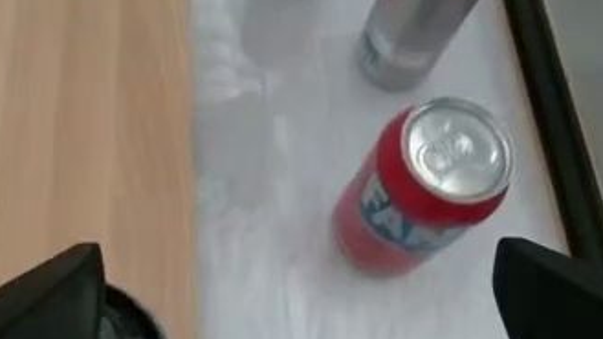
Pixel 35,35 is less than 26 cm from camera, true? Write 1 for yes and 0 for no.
0

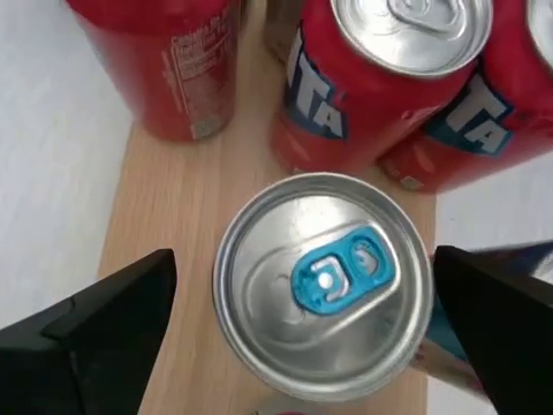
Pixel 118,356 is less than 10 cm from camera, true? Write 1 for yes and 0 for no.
1

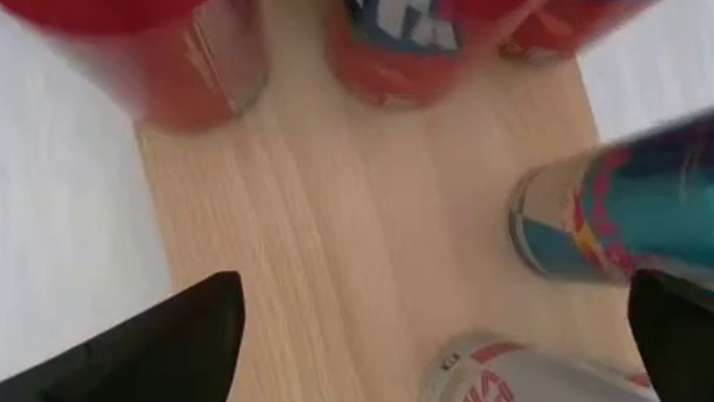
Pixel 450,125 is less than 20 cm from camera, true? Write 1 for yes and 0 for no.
0

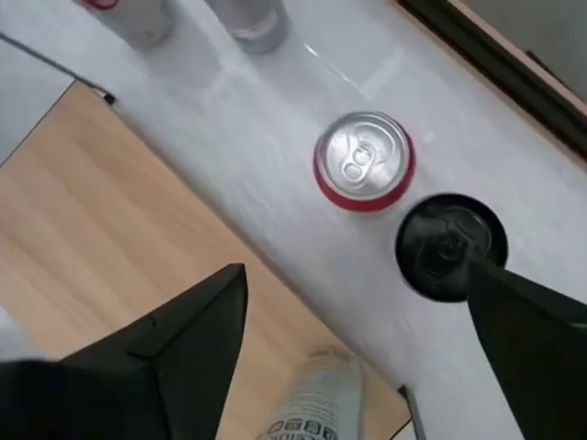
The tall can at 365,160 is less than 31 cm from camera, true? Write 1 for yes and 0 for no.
1

